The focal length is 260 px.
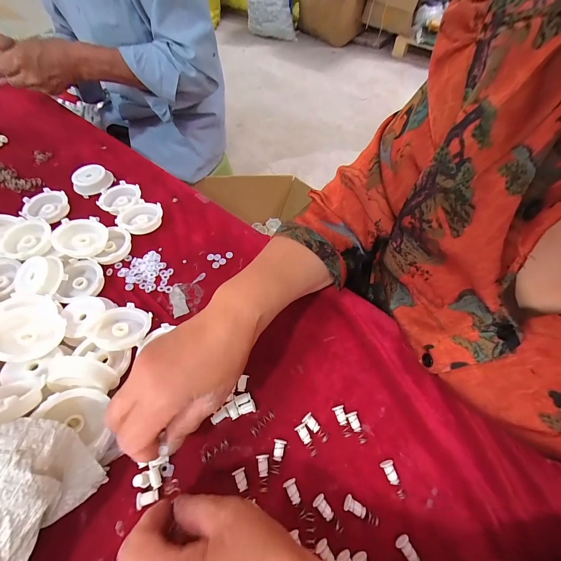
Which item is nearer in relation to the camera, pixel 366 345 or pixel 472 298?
pixel 472 298

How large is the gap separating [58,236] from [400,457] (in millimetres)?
453

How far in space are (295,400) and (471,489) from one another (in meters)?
0.16

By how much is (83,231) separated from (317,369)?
0.34 metres

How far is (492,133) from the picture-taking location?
6.41 inches

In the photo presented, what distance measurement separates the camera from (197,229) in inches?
14.68

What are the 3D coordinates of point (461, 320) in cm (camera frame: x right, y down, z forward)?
(16.4, 3.6, 24.1)

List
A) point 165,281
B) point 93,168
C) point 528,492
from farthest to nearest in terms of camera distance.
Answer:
point 93,168, point 165,281, point 528,492

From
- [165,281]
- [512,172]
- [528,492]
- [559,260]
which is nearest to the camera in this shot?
[512,172]

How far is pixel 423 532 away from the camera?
0.705 ft

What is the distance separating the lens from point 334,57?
6.350ft

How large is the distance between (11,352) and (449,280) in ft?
1.32

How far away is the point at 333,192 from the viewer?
11.70 inches

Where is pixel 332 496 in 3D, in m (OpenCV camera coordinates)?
(0.044, 0.183, 0.224)

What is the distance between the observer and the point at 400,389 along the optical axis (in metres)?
0.27

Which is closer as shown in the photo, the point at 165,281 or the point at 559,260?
the point at 559,260

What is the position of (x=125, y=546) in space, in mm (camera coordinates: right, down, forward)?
(-91, 157, 156)

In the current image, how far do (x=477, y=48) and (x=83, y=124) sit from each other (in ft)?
2.16

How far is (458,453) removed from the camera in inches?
9.45

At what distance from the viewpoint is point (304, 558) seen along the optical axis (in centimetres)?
15.1

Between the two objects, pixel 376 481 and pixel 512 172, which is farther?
pixel 376 481

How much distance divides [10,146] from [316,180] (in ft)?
3.77

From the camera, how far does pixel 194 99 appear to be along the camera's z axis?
611mm
